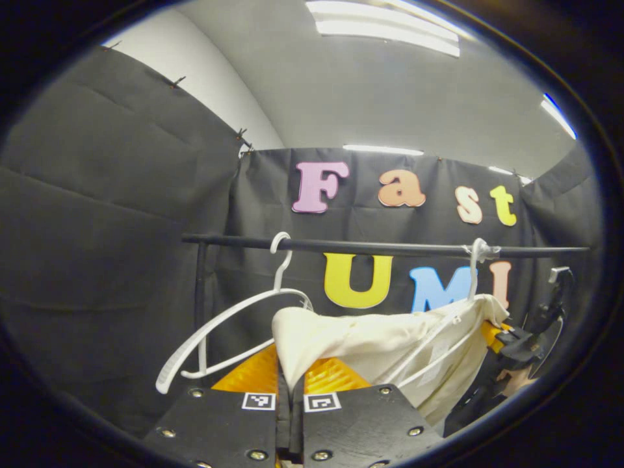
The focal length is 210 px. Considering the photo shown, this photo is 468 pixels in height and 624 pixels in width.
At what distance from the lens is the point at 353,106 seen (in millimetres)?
2113

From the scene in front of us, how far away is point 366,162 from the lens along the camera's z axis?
1128 millimetres

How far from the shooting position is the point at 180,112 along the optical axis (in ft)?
2.531

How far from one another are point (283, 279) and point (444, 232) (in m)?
0.826

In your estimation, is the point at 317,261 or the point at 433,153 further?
the point at 433,153

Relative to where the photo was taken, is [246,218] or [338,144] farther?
[338,144]

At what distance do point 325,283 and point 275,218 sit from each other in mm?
480

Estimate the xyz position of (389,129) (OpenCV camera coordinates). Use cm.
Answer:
(108.6, -159.7, 236.1)

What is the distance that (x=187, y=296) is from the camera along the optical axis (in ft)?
2.468

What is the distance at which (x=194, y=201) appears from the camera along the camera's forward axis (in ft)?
2.894

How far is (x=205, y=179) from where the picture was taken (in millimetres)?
978

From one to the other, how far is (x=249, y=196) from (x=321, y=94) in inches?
76.85

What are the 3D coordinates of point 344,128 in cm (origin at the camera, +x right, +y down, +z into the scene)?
(50.3, -169.2, 257.5)

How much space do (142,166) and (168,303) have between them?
0.643 metres

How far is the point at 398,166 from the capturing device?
106.8 cm

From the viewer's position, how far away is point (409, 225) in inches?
36.59

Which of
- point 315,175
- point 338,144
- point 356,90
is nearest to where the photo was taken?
point 315,175
